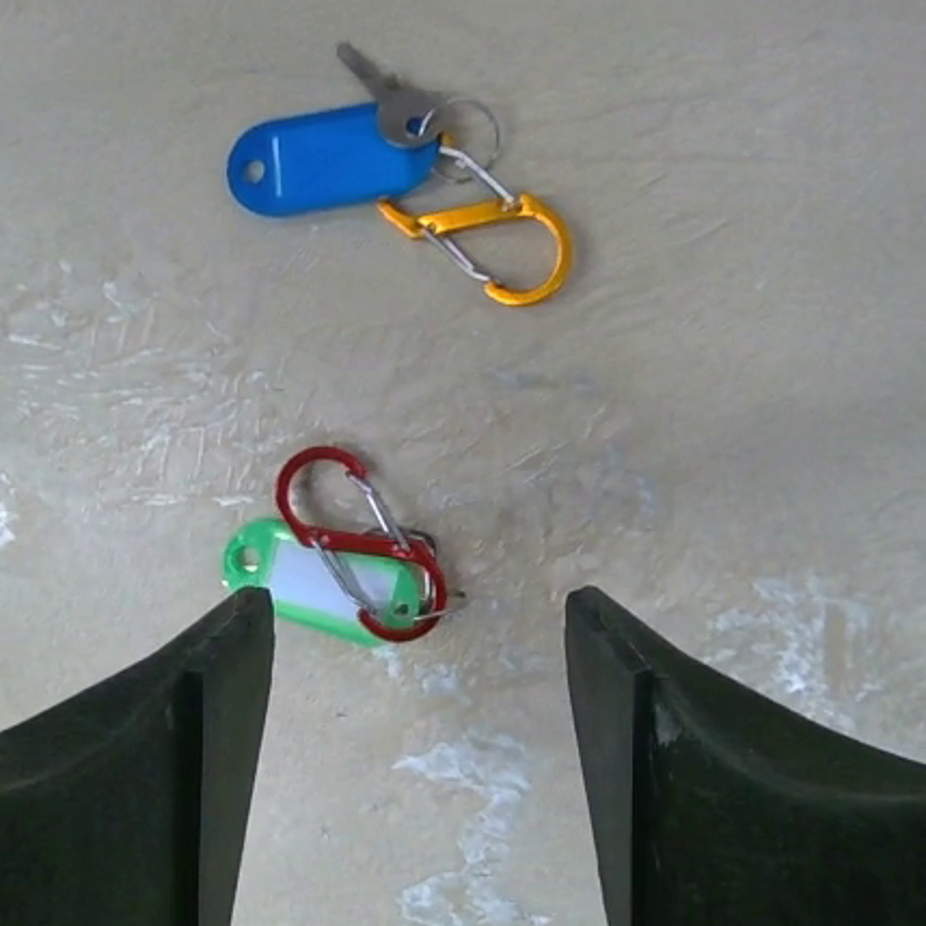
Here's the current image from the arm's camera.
<question>With the gripper camera view in mind, would the blue-tagged key be narrower than 0.9 centimeters?</question>
<answer>No</answer>
<question>State which way the green tag must move sideways for it to be horizontally centred in the photo.</question>
<answer>Right</answer>
<question>Toward which side of the image, left or right, must the blue-tagged key move to be horizontally centred?</question>
<answer>Right</answer>
<question>Looking from the green tag in the image, is the blue-tagged key up or down?</question>
<answer>Up</answer>
<question>In image coordinates, must the red clip move up or down to reach the blue-tagged key?</question>
<answer>Up</answer>
